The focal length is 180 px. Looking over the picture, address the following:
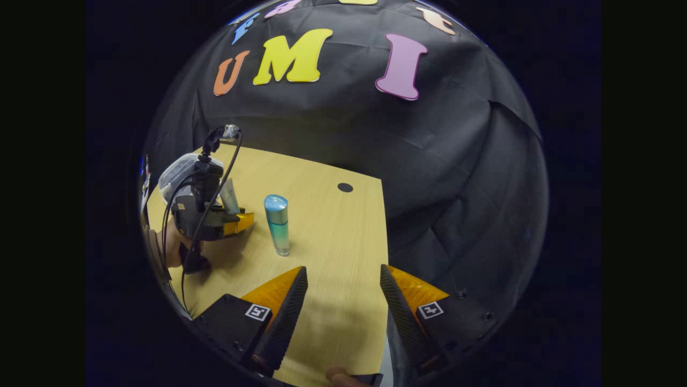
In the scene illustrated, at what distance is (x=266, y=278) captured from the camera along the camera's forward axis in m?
0.30

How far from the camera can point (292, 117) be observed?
23.53 inches

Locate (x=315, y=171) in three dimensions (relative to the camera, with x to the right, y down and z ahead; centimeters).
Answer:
(-9.3, -17.3, 67.7)

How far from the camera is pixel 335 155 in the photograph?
70.4 cm

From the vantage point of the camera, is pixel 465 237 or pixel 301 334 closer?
pixel 301 334

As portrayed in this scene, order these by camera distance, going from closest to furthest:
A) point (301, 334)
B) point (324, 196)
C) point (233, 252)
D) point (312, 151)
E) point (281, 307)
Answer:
point (281, 307), point (301, 334), point (233, 252), point (324, 196), point (312, 151)

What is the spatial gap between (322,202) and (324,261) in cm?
22.0

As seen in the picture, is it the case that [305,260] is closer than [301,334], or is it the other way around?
[301,334]

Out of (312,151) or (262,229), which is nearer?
(262,229)

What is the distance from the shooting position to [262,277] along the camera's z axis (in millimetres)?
300

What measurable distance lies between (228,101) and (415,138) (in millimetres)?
876

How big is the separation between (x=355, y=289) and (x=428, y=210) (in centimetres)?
70.4

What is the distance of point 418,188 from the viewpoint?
76.7 centimetres

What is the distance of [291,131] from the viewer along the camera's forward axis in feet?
2.12

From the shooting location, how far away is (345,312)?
0.28 m

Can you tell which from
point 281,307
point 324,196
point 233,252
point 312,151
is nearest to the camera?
point 281,307

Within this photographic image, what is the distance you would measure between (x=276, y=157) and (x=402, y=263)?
1149 mm

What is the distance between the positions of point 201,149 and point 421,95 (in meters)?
1.03

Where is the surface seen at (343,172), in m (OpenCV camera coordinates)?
(0.016, -0.179, 0.724)

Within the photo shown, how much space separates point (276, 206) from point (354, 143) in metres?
0.51

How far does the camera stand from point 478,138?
53.1cm

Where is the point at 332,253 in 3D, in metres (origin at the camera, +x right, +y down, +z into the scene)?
(-0.016, 0.114, 0.391)

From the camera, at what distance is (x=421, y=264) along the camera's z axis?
3.419 ft
